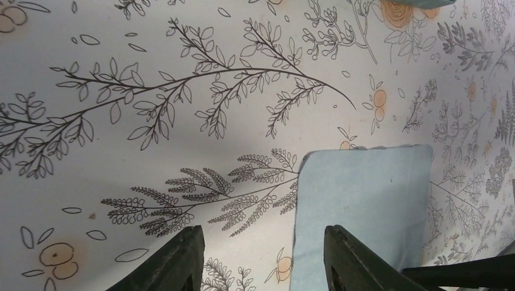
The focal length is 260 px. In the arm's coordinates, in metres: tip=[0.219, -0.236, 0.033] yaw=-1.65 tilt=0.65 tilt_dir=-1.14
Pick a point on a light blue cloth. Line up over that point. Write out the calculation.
Light blue cloth: at (364, 187)
Where the gripper would land: (229, 215)
Error right in the picture ≈ 0.095 m
Error up in the picture ≈ -0.005 m (as if seen from straight overhead; perspective puts the point's pixel above the landing spot)
Picture right, in the arm's axes = (cos(yaw), sin(yaw)) = (cos(-1.65), sin(-1.65)) = (-0.079, -0.997)
Picture up, in the arm's axes = (-sin(yaw), cos(yaw)) = (0.997, -0.079)
Move = error right × picture right + error up × picture up = 0.095 × (-0.079, -0.997) + (-0.005) × (0.997, -0.079) = (-0.012, -0.094) m
Goal = tip + move = (0.219, -0.236) + (-0.012, -0.094) = (0.207, -0.330) m
Distance to move = √((-0.012)² + (-0.094)²) = 0.095 m
Lined up already (within 0.02 m)? 0.095 ≥ 0.02, so no
